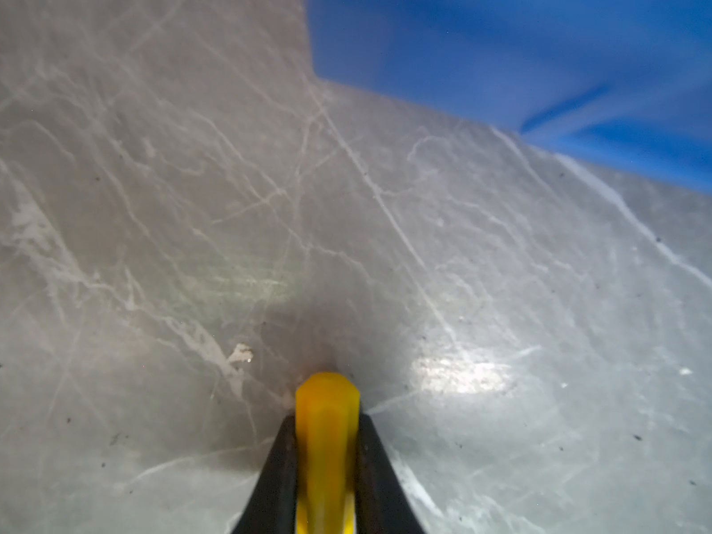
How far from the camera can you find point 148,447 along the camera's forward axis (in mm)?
95

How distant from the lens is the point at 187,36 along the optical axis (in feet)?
0.240

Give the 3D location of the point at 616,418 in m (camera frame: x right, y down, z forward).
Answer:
(0.082, 0.045, 0.103)

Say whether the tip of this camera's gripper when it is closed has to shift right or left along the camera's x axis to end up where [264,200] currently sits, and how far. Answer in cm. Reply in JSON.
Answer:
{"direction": "left", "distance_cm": 1.7}

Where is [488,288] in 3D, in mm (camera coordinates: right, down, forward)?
(38, 6, 91)

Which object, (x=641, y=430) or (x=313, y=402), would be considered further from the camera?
(x=641, y=430)

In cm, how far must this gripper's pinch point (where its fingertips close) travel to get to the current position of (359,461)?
2.3

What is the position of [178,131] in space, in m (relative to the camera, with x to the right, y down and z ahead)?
(-0.049, -0.035, 0.077)

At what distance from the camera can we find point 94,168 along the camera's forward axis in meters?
0.077

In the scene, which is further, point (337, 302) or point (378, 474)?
point (337, 302)

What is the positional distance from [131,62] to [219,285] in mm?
60

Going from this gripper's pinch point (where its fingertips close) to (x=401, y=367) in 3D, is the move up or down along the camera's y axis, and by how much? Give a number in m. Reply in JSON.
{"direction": "up", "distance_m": 0.020}

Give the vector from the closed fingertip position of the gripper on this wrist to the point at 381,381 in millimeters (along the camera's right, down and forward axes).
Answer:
(17, -16, 1)

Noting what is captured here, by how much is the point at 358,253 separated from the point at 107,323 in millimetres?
79

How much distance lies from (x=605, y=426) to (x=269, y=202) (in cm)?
12.4

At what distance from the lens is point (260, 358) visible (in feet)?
0.300

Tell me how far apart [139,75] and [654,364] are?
16.8cm

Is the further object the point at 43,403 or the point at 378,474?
the point at 43,403

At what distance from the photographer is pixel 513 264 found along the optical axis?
0.090m

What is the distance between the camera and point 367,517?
0.059m

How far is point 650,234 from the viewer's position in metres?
0.091

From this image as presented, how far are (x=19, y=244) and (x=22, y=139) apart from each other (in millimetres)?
28

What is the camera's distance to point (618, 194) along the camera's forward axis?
88 mm

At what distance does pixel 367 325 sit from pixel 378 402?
2.5 centimetres

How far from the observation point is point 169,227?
82mm
